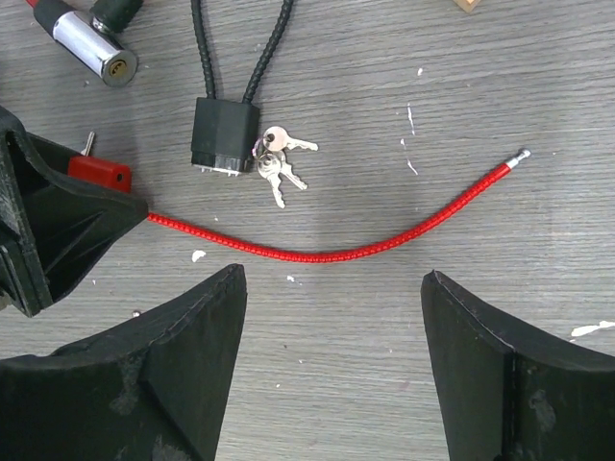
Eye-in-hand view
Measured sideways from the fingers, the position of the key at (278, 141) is 0.034 m to the left.
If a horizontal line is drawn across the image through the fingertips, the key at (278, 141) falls above it.
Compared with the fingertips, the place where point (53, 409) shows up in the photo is lower.
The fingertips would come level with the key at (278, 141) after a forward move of 0.110 m.
